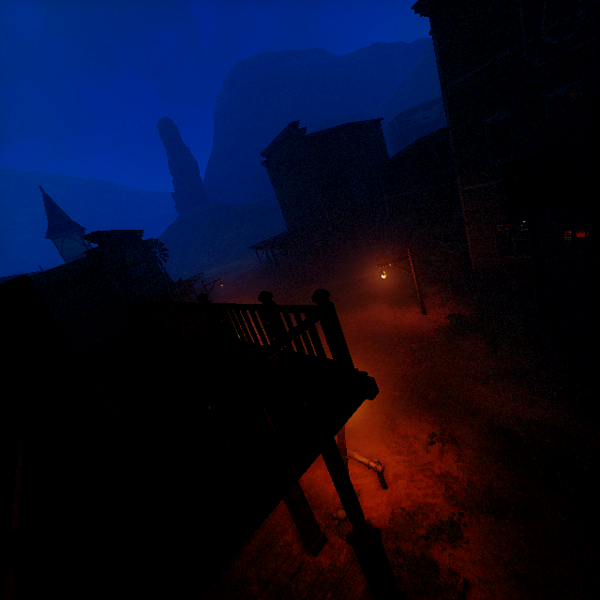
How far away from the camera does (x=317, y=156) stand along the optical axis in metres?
25.3

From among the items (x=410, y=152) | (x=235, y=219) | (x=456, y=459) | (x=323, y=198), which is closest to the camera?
(x=456, y=459)

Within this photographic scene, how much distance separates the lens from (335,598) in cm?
480

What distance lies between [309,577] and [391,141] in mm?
67689

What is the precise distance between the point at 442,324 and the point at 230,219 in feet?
215

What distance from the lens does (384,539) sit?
6.17 meters

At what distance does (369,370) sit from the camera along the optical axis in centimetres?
1183

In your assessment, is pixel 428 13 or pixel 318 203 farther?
pixel 318 203

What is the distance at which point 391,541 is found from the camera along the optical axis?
20.2ft

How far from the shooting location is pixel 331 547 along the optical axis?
18.1ft

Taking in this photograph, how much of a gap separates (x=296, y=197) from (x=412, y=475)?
89.1 ft

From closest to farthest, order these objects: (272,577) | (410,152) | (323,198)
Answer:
(272,577) → (410,152) → (323,198)

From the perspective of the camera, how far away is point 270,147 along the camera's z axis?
30.0 metres

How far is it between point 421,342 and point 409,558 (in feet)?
26.1

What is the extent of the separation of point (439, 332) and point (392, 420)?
5.23 meters

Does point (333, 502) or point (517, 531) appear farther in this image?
point (333, 502)

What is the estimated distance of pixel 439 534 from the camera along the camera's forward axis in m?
5.88

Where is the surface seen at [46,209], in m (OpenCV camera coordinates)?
(-33.76, -12.04, 39.94)

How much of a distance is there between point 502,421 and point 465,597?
4171 millimetres

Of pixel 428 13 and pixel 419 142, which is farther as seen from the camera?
pixel 419 142

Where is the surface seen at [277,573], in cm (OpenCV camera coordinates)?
(-41, 492, 541)

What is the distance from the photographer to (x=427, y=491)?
6.82 metres

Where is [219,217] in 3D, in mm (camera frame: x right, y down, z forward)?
(-20006, -20708, 74875)
